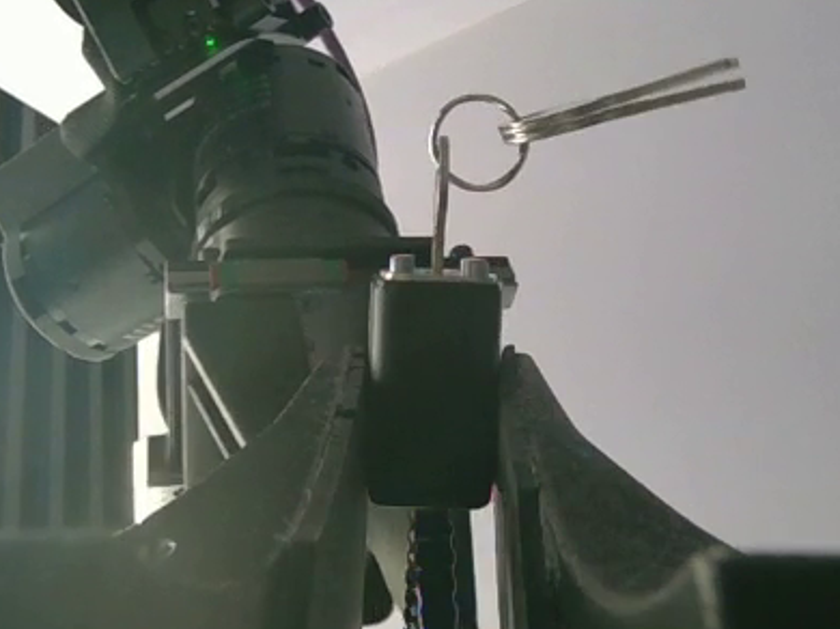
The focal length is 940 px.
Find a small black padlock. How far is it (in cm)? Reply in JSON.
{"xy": [434, 311], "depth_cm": 12.7}
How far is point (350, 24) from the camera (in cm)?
103.9
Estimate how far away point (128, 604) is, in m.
0.043
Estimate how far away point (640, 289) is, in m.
0.861
